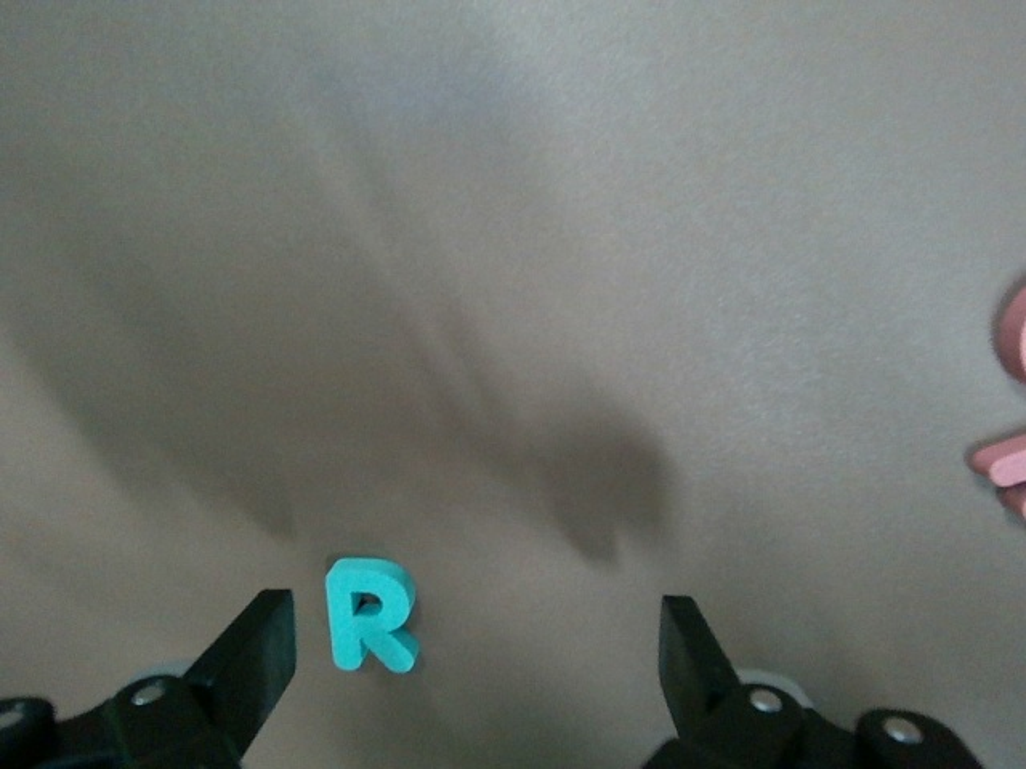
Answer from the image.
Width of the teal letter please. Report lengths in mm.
Best guess: 24 mm.
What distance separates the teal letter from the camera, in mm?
Close to 181 mm.
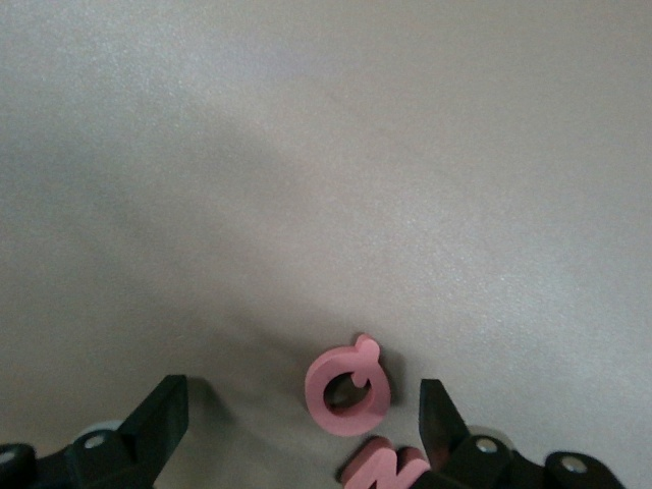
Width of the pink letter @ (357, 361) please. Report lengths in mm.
Best guess: 30 mm.
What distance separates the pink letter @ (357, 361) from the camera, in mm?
Close to 144 mm.
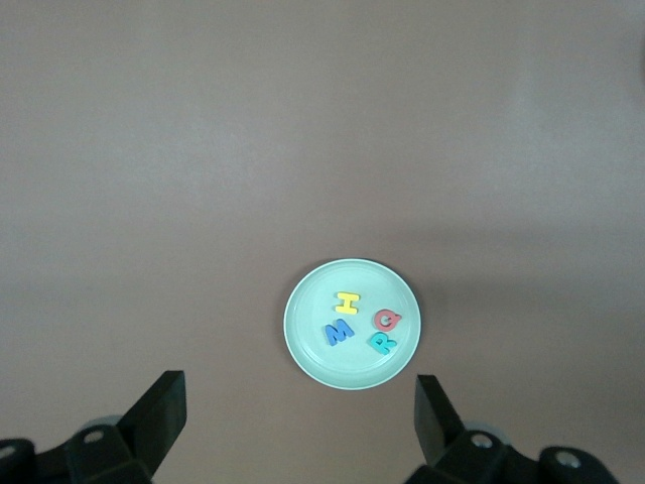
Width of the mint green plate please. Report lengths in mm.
Best guess: 198 mm.
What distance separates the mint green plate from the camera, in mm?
Close to 596 mm.
